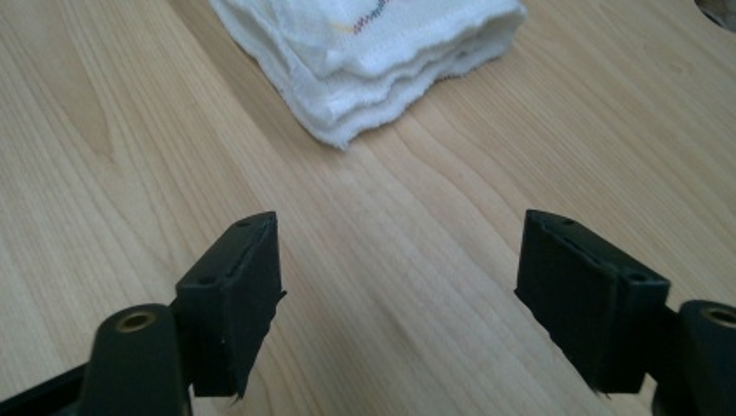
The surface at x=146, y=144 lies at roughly 15 centimetres from the camera.
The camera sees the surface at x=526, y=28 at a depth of 22 centimetres.
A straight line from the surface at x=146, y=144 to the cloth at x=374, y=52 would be 10 centimetres long.
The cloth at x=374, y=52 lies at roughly 17 centimetres from the camera.
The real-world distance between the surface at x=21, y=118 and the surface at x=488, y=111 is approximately 20 centimetres.
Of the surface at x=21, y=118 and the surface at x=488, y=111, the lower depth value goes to the surface at x=21, y=118.
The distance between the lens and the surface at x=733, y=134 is 22 centimetres.
